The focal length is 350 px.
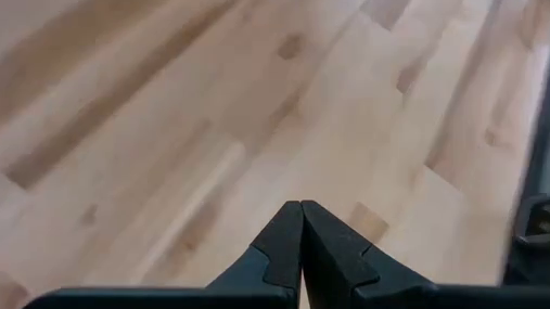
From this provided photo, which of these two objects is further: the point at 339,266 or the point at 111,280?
the point at 111,280

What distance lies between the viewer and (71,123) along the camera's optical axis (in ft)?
0.771

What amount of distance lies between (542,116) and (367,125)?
227 mm

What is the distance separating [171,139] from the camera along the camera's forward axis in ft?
0.825

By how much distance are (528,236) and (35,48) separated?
1.328 feet

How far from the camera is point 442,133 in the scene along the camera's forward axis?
1.084 feet

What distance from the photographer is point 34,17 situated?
257 mm

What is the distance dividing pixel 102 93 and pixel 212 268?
0.145 m

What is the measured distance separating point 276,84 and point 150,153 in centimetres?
11.9

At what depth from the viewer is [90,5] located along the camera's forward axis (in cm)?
27.5

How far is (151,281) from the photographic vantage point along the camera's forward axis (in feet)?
0.694

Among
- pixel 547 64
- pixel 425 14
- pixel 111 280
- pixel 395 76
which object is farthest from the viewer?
pixel 547 64

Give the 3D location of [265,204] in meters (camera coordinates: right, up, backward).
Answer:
(-0.007, -0.036, -0.253)

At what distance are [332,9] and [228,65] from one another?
5.41 inches

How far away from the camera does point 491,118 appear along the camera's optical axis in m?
0.360

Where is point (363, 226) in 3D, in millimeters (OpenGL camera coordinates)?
(68, -55, -269)

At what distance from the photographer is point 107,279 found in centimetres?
20.5

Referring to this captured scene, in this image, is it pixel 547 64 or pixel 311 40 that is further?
pixel 547 64

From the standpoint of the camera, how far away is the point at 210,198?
0.242 meters

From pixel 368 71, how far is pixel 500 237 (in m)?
0.188

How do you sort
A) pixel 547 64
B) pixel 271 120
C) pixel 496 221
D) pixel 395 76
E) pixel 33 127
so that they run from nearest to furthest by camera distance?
pixel 33 127 → pixel 271 120 → pixel 496 221 → pixel 395 76 → pixel 547 64

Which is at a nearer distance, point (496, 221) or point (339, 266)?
point (339, 266)

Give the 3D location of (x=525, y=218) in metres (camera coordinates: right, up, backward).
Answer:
(0.213, -0.054, -0.298)
